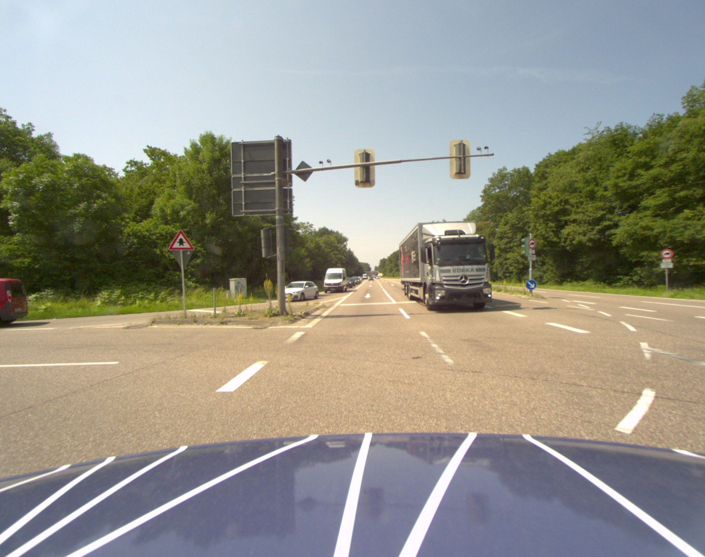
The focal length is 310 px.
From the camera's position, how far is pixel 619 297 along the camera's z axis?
18661mm

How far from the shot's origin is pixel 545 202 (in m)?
36.0

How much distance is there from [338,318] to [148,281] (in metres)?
15.6

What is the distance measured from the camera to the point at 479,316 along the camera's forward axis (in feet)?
36.0

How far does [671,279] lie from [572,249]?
9297 mm

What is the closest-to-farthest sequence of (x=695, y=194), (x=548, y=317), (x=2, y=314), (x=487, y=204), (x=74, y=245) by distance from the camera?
(x=548, y=317) < (x=2, y=314) < (x=74, y=245) < (x=695, y=194) < (x=487, y=204)

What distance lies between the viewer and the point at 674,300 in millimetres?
16468

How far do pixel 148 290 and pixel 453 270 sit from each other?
1966 cm

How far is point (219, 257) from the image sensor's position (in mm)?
28247

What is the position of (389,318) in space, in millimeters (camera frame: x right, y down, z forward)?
(1465, 1534, 11790)

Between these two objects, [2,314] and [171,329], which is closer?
[171,329]

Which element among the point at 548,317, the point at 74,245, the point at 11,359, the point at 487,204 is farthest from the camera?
the point at 487,204

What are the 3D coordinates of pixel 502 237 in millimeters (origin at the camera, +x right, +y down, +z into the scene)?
(27018, -7294, 53715)

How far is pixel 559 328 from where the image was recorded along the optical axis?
26.8 ft

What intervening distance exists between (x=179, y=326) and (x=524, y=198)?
6691 centimetres

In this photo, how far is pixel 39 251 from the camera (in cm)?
1944

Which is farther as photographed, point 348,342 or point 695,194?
point 695,194

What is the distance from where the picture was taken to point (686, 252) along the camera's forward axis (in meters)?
25.8

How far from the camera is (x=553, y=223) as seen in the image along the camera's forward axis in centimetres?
3518

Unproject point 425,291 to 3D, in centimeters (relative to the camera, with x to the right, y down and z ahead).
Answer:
(325, 56, 1335)

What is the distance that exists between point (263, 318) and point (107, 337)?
4497mm

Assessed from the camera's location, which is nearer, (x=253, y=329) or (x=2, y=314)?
(x=253, y=329)

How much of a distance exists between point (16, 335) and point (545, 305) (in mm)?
19935
